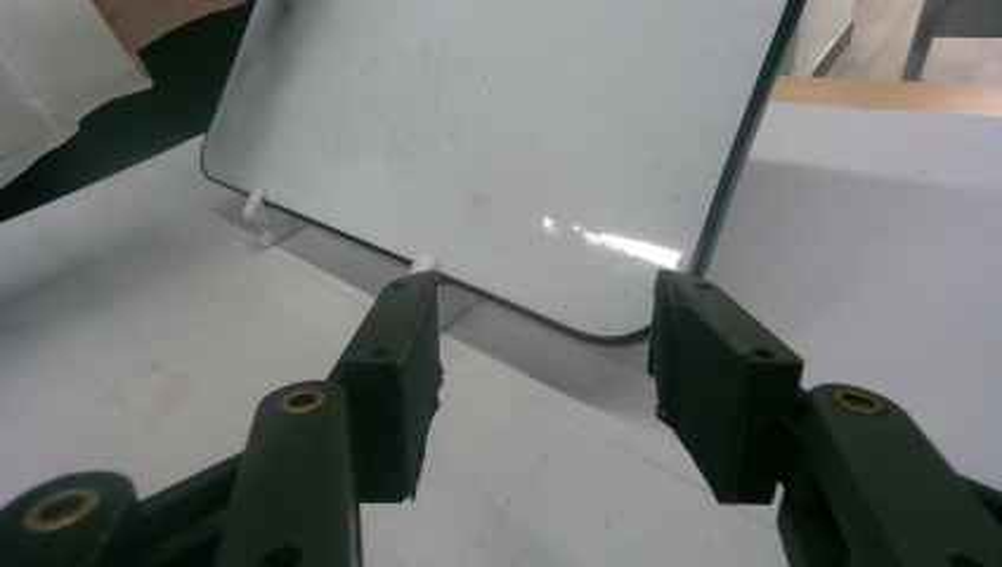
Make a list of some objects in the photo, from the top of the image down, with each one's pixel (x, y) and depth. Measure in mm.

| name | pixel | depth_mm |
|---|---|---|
| small whiteboard | [549, 157] | 213 |
| white plastic stand | [277, 225] | 351 |
| white plastic stand | [454, 303] | 250 |

